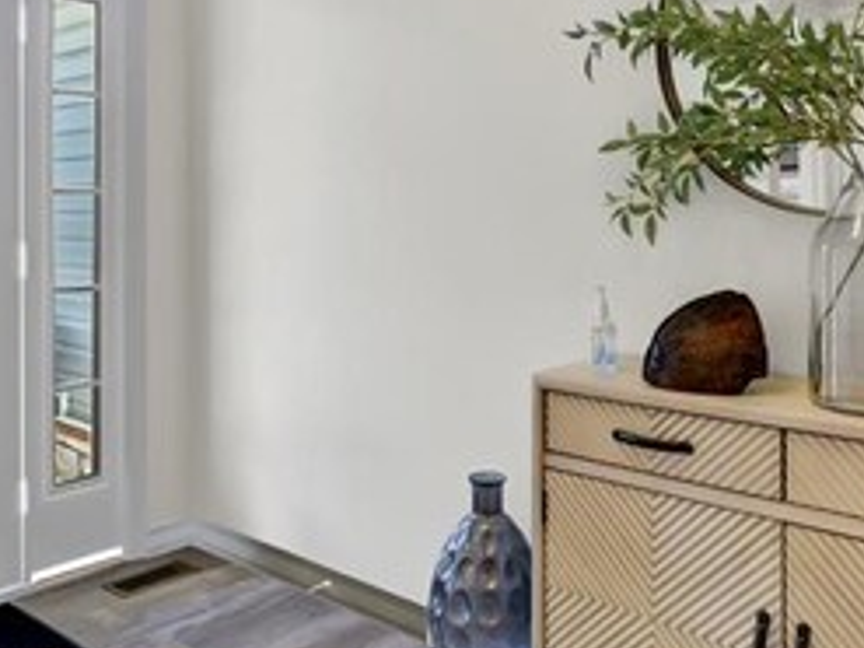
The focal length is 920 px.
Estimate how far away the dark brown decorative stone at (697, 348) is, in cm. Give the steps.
Opposite edges: (641, 359), (769, 359)
Physical size ≈ 25.0 cm
Size in pixels = 769 - 641 = 128 px
Distance = focal length × physical size / size in pixels = 920 × 25.0 / 128 = 179.7 cm
